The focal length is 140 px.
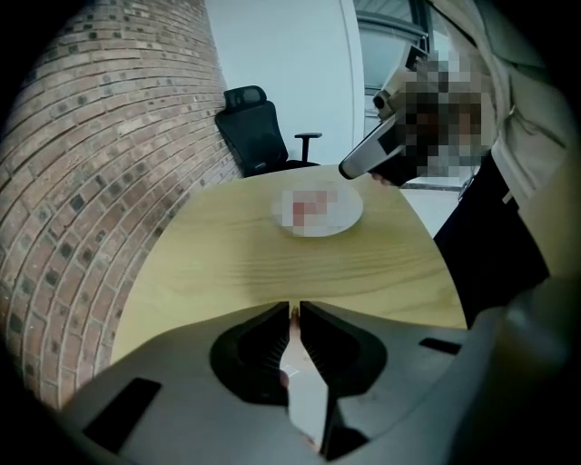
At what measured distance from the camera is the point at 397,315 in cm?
11.5

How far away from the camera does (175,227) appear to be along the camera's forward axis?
0.312m

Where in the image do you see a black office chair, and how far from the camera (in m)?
(259, 137), 0.948 m

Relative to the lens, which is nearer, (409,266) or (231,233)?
(409,266)

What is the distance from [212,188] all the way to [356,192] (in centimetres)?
43.6

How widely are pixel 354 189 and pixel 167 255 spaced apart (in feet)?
1.449

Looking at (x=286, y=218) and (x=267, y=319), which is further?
(x=286, y=218)

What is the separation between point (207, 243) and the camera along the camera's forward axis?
9.59 inches

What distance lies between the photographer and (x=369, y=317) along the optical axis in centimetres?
7.0

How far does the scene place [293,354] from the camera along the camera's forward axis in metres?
0.105

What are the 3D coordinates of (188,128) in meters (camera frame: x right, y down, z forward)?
(-0.577, -0.583, 0.526)

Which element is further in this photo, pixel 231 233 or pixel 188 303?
pixel 231 233

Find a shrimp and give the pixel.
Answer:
(294,317)

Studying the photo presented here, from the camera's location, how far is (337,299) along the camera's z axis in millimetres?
144

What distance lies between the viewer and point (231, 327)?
6.2cm

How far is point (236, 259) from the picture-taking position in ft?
0.681

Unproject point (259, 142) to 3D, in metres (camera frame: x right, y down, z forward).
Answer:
(-0.274, -0.742, 0.960)

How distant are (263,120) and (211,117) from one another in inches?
16.16

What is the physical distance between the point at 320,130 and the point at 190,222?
1.374 meters
